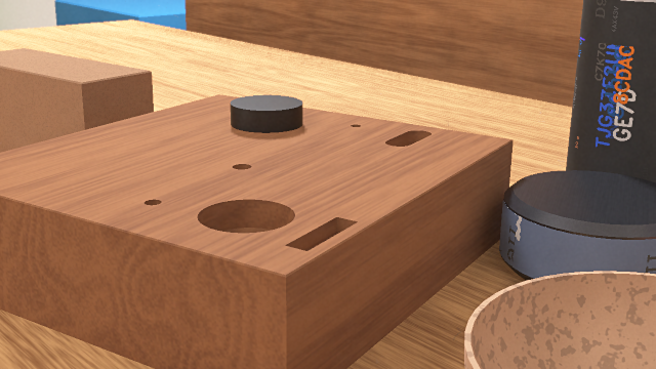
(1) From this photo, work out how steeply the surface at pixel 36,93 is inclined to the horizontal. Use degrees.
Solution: 90
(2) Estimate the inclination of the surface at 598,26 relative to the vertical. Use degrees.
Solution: 0
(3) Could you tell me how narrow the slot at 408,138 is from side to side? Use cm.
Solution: 1.3
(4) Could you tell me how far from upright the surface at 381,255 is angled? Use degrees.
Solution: 0
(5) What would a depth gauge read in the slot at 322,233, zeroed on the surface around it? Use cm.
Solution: 0.7
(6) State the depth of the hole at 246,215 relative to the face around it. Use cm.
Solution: 1.2
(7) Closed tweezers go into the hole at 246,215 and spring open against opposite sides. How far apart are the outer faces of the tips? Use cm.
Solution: 3.6
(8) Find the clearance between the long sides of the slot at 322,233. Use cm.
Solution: 0.9
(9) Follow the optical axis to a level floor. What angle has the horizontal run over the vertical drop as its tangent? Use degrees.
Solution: 72
